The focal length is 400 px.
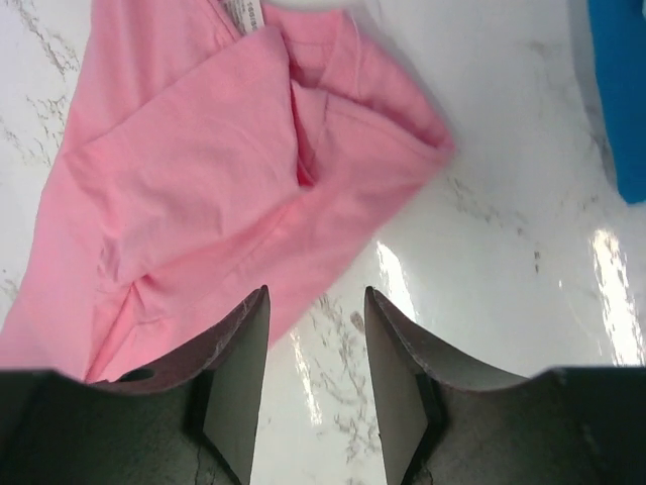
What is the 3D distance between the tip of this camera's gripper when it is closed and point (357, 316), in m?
0.072

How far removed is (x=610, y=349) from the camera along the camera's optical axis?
0.533ft

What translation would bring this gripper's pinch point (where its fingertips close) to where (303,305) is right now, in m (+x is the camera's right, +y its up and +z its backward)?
(-0.008, -0.015, -0.081)

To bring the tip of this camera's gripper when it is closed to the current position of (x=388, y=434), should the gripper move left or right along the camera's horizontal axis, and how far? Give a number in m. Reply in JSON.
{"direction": "right", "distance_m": 0.019}

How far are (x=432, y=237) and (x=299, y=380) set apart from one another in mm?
122

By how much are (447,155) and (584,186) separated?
0.181 ft

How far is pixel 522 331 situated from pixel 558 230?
4.8 centimetres

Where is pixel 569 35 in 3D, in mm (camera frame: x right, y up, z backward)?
(96, 80, -150)

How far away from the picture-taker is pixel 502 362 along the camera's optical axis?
0.603ft

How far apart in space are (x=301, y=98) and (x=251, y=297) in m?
0.106

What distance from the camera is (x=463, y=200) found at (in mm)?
179

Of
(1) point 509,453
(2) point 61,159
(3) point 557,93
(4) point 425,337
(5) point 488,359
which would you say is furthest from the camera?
(2) point 61,159

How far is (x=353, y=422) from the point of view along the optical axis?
0.229 m

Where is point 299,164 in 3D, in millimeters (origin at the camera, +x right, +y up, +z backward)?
(-11, 40, -198)

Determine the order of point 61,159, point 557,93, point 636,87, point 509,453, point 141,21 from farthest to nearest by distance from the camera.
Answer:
point 61,159, point 141,21, point 557,93, point 636,87, point 509,453

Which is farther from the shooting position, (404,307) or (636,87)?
(404,307)

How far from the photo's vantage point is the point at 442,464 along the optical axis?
0.205 feet

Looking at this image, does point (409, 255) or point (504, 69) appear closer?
point (504, 69)

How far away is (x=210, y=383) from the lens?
0.071 metres

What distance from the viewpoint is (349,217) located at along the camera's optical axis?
0.206 m

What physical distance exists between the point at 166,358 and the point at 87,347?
323mm

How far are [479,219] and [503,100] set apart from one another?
0.168 ft

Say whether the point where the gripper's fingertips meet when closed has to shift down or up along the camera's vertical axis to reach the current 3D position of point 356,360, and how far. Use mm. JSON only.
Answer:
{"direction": "down", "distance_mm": 44}

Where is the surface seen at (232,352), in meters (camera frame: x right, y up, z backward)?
(-0.020, -0.024, -0.089)

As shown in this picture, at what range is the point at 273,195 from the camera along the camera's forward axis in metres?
0.209

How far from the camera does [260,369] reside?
0.125 metres

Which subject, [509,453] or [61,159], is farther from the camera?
[61,159]
